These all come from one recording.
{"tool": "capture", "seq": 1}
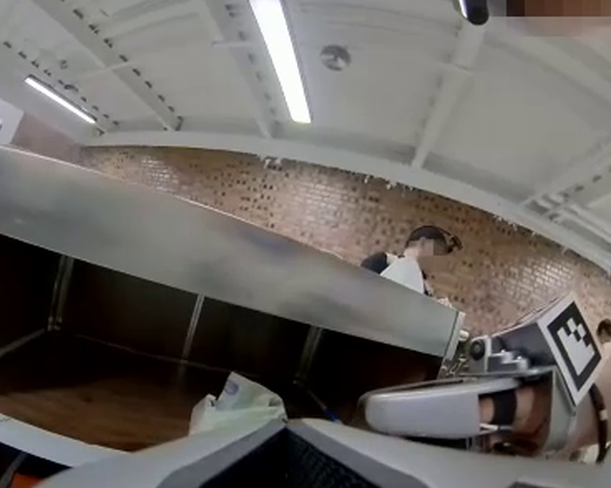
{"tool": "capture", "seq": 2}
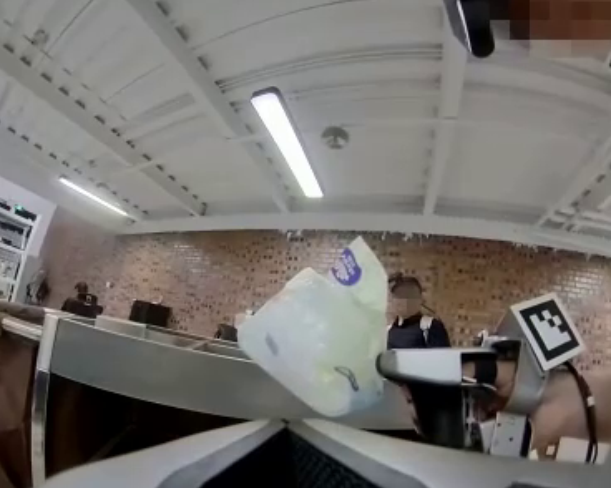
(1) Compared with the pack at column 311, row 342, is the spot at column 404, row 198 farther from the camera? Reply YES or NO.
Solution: YES
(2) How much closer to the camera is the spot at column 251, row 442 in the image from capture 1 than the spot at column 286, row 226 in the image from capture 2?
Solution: 12.4 feet
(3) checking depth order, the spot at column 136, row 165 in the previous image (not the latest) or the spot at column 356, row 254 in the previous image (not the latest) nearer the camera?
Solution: The spot at column 356, row 254 in the previous image (not the latest)
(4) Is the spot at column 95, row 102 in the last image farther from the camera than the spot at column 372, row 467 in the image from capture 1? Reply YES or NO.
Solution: YES
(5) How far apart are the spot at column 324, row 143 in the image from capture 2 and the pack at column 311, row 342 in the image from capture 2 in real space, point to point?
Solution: 10.1 feet
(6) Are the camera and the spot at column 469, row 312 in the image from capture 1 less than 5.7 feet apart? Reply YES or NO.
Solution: NO
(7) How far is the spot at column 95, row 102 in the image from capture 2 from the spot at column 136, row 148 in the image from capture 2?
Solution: 3.0 feet
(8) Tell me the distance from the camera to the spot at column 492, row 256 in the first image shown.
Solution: 10.0 feet
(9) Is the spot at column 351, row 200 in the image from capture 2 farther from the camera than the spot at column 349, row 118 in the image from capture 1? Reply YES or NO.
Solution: YES
